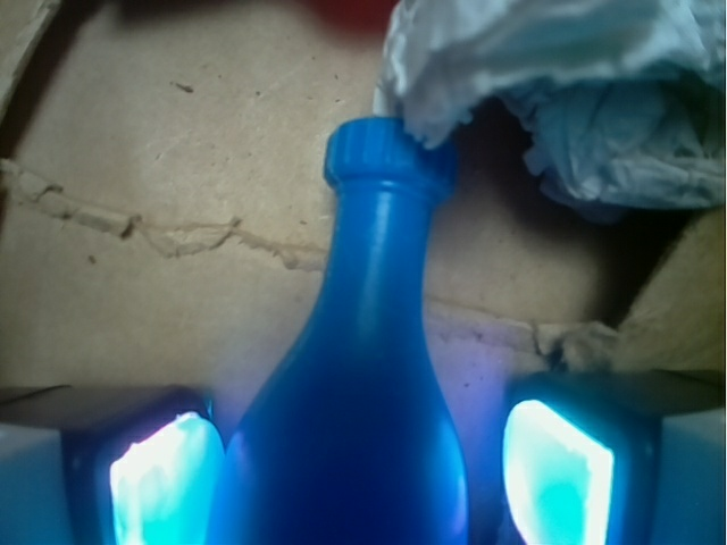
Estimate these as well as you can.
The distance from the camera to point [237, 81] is 6.4 centimeters.
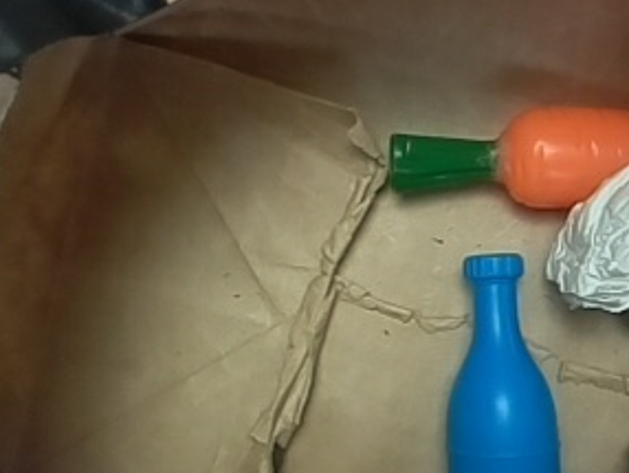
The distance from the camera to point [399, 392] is 22.7 centimeters.
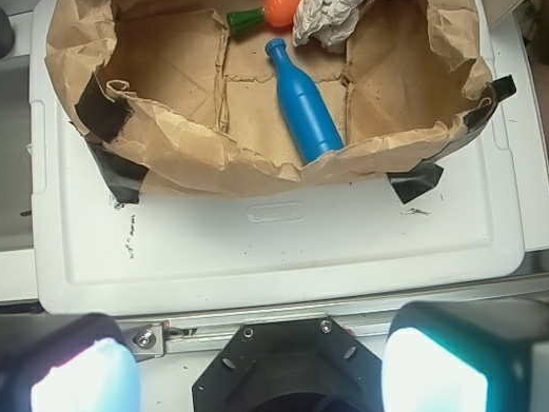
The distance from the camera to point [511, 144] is 30.9 centimeters.
